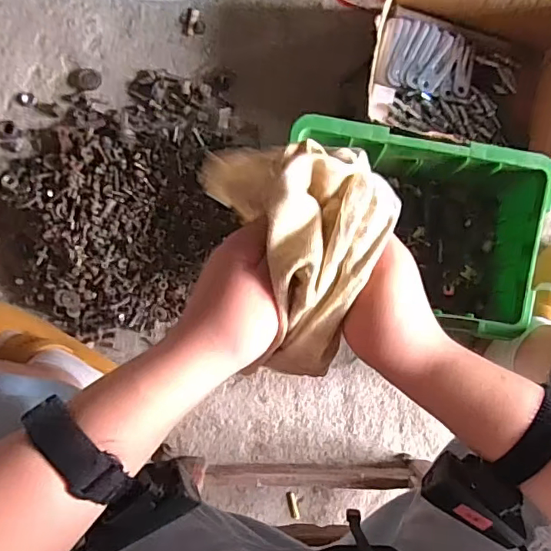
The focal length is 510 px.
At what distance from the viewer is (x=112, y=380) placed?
299 millimetres

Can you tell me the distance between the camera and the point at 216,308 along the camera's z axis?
12.06 inches

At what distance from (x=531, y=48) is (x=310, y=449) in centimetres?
66.2

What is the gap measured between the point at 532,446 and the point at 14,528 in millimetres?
290

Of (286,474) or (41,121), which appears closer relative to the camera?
(286,474)

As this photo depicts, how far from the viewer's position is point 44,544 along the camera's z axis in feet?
0.91

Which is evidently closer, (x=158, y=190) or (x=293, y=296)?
(x=293, y=296)

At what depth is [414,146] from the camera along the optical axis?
0.65 meters

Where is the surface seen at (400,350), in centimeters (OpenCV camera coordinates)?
(7.7, 4.7, 29.8)

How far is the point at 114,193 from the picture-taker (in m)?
0.75

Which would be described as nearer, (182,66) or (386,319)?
(386,319)

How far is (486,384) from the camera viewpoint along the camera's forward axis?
0.28 metres

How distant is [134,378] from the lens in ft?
0.97

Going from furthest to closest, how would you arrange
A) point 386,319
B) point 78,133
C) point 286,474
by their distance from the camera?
1. point 78,133
2. point 286,474
3. point 386,319

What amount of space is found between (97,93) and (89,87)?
15 millimetres

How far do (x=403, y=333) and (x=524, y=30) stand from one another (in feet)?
2.01

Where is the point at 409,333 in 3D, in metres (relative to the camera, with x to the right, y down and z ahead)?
(0.082, 0.037, 0.297)

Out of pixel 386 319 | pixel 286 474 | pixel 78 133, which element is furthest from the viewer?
pixel 78 133

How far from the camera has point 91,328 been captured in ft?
2.55

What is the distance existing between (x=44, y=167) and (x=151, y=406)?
0.59 m

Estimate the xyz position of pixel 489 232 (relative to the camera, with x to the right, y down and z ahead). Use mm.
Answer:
(334, -62, 768)

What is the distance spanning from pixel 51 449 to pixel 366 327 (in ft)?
0.62

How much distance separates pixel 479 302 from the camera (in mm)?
744
